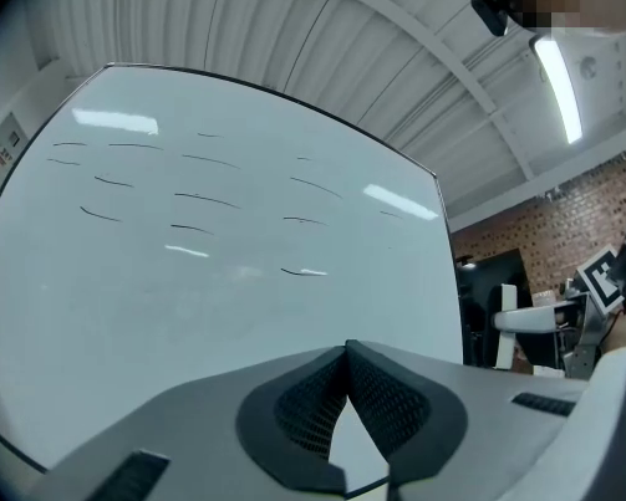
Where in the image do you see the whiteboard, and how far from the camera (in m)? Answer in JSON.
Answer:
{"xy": [193, 272], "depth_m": 0.239}

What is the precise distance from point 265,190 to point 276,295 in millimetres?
178

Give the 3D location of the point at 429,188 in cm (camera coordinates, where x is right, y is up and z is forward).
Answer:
(40.1, 22.4, 55.9)

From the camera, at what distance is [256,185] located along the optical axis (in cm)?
31.8

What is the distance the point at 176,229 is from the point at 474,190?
10.052 feet

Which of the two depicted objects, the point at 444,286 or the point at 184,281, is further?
the point at 444,286

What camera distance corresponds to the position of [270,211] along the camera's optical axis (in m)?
0.312

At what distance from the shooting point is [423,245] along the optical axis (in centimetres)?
43.8

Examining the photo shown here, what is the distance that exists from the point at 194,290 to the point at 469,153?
2.486 meters

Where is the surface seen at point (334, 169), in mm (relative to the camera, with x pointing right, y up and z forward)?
(44, 183, 402)

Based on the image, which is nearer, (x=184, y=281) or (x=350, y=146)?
(x=184, y=281)

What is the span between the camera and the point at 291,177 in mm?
352

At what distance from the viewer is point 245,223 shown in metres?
0.290

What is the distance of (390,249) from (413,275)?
3.42 inches

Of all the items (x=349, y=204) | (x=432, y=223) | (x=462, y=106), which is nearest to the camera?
(x=349, y=204)

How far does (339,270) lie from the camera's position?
32.2 centimetres

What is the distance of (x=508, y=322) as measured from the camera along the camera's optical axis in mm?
135

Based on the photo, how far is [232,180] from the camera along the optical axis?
0.304m
